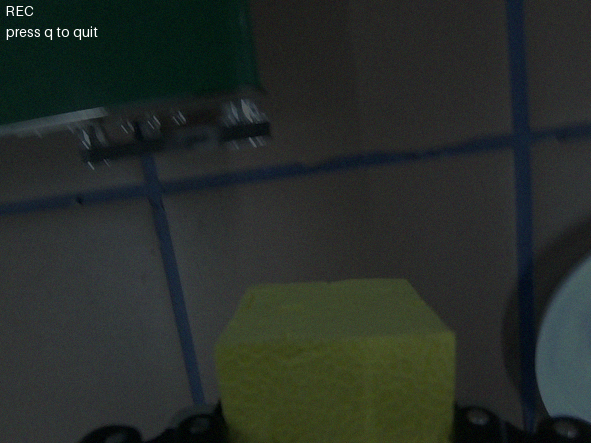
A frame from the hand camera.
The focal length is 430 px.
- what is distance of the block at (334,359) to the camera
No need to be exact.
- Roughly 11 centimeters from the viewpoint.
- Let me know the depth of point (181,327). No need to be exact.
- I'd estimate 32 centimeters.
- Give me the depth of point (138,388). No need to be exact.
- Looks like 34 centimeters.
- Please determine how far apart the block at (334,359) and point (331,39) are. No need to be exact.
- roughly 22 centimeters
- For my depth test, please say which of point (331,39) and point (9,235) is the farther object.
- Point (9,235).
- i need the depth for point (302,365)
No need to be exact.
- Point (302,365) sits about 11 centimeters away.
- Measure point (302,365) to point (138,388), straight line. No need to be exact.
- Just about 29 centimeters.
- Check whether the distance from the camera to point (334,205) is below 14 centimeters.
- no
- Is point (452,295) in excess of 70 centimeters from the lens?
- no
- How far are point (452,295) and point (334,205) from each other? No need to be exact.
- Looks like 10 centimeters.
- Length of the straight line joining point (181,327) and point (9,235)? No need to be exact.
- About 15 centimeters, straight-line.
